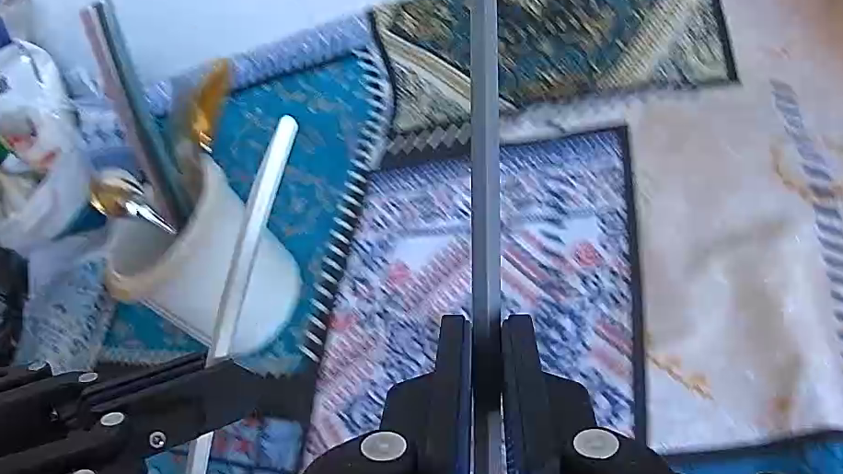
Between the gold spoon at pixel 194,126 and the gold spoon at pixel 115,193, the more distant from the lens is the gold spoon at pixel 115,193.
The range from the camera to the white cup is 26.1 centimetres.
